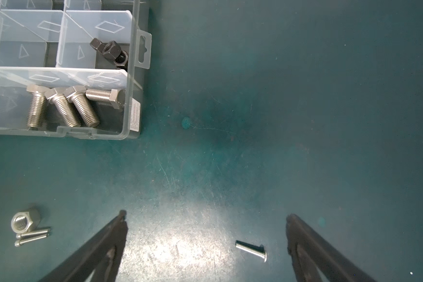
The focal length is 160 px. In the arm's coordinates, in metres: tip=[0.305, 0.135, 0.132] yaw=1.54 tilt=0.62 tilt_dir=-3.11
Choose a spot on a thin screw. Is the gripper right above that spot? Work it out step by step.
Thin screw: at (251, 250)
Spot straight below the gripper: (207, 187)
Offset right in the picture ≈ 0.054 m
Offset up in the picture ≈ -0.069 m
Picture right, in the arm's axes = (cos(yaw), sin(yaw)) = (cos(1.54), sin(1.54)) = (0.031, 1.000)
Picture up, in the arm's axes = (-sin(yaw), cos(yaw)) = (-1.000, 0.031)
Move = offset right × picture right + offset up × picture up = 0.054 × (0.031, 1.000) + (-0.069) × (-1.000, 0.031) = (0.071, 0.052) m
Goal = tip + move = (0.305, 0.135) + (0.071, 0.052) = (0.376, 0.187) m
Length of the move = √(0.071² + 0.052²) = 0.088 m
Lined up (within 0.02 m)? 0.088 ≥ 0.02, so no
